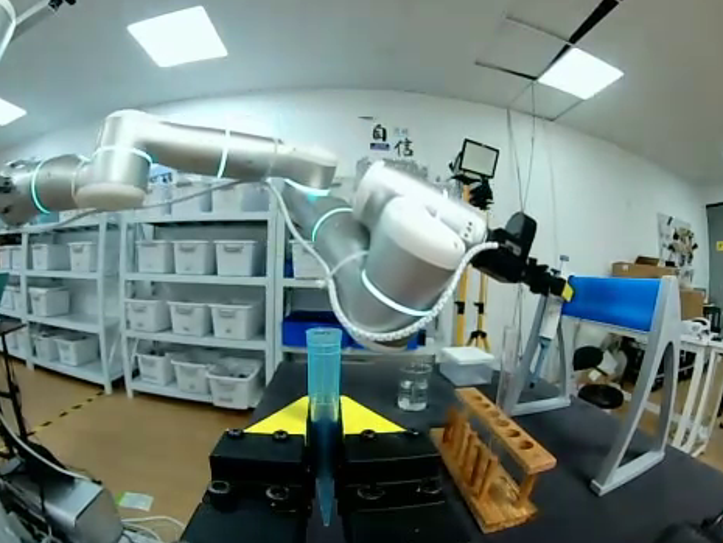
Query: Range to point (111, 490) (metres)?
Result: approx. 0.893 metres
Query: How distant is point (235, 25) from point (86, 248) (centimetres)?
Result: approx. 199.1 centimetres
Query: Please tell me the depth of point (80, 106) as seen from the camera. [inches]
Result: approx. 83.1 inches
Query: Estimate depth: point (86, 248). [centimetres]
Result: approx. 186.2 centimetres
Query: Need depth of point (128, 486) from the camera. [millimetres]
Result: approx. 972 millimetres
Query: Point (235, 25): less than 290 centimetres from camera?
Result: yes
